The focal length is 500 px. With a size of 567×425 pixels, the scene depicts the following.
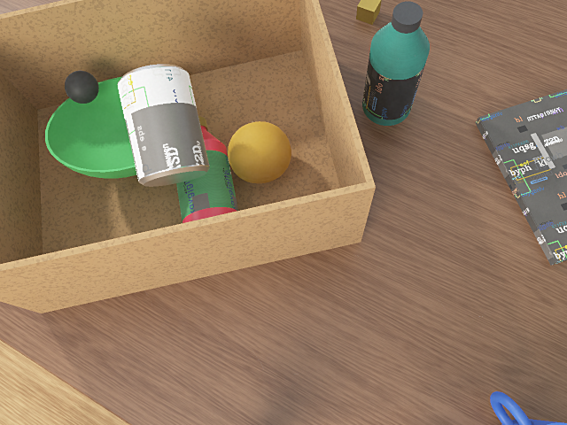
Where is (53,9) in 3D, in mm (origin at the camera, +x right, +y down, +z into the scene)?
(-257, -227, 549)

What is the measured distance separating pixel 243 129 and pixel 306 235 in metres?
0.152

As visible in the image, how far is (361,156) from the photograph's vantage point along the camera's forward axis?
1.500 ft

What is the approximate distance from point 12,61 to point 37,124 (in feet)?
0.346

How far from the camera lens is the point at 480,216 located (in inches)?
23.86

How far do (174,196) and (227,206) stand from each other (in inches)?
4.18

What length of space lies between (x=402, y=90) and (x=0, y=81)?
1.624ft

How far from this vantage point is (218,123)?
67.3cm

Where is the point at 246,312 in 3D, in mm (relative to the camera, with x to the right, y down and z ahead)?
(-43, 118, 585)

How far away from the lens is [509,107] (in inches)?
25.14

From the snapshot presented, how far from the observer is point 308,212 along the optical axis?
47.1 cm

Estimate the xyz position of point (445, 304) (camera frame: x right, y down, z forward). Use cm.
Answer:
(18.6, 10.5, 57.3)

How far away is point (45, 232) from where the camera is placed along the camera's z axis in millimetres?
635

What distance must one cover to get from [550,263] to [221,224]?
1.283ft

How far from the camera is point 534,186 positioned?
23.60 inches

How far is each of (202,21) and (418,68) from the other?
0.270m

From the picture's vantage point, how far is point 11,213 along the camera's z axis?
0.571m

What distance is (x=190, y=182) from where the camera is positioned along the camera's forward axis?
22.51 inches
